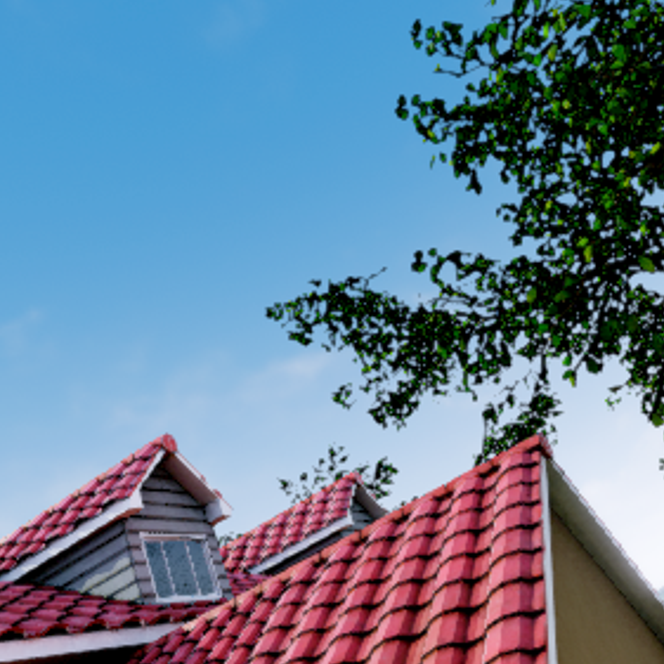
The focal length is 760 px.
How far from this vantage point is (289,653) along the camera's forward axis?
21.8 feet

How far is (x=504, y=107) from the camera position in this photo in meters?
7.67

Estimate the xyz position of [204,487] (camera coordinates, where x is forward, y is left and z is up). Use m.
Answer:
(12.88, 2.05, -2.71)

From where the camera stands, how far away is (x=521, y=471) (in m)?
6.96

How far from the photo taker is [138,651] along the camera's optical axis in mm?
9455

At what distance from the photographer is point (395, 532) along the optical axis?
7.72 metres

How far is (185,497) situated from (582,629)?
313 inches

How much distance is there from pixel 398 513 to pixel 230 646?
222 centimetres

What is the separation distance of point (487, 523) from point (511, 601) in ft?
4.76

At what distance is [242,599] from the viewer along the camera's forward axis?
346 inches

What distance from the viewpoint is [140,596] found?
10.9 m

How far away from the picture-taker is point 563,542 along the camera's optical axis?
24.4 feet

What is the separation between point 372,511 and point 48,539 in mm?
7962

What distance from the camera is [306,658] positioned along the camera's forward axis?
6.44m

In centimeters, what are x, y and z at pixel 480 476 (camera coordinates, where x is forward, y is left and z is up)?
(759, -157, -154)

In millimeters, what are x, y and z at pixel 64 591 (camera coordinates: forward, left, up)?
(11619, 3902, -3978)
